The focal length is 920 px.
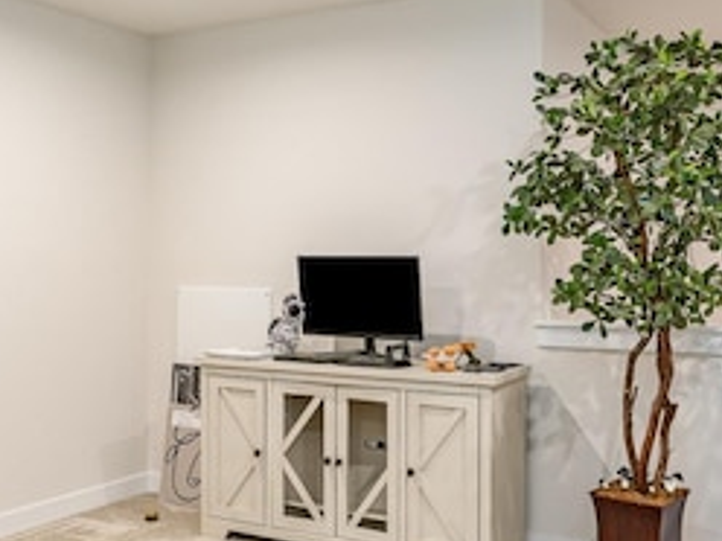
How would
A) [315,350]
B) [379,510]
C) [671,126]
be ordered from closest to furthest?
[671,126]
[379,510]
[315,350]

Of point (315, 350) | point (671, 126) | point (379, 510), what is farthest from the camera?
point (315, 350)

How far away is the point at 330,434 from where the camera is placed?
3.84m

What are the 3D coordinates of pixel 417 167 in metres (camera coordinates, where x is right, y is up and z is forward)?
(0.26, 0.47, 4.19)

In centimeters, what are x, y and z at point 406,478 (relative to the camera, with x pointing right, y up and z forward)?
(18, -83, 366)

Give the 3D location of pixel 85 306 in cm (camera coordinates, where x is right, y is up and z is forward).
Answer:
(-139, -18, 463)

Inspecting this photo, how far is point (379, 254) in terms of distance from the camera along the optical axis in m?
4.30

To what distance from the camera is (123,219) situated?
191 inches

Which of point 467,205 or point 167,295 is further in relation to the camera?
point 167,295

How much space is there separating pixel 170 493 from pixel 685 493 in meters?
2.58

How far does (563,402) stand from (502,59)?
1.49m

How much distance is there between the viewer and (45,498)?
4.38 meters

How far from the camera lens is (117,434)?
479cm

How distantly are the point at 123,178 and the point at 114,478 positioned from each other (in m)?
1.57

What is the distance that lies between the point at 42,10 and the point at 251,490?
8.09 feet

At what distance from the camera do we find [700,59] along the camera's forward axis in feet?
10.4

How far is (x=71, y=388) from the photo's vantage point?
454 cm

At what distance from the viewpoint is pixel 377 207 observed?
4.30m

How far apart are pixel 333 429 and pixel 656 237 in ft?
4.95

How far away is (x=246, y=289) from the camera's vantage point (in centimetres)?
462

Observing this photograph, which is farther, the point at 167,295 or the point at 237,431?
the point at 167,295

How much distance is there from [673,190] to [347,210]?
168cm
